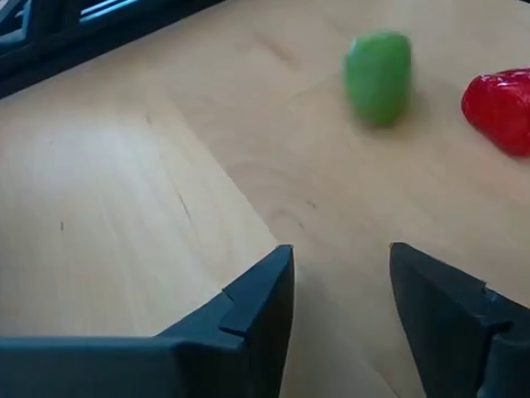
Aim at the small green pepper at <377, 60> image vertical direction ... up
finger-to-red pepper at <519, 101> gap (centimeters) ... 8.3
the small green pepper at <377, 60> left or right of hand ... right
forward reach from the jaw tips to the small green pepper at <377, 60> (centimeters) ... 4.9
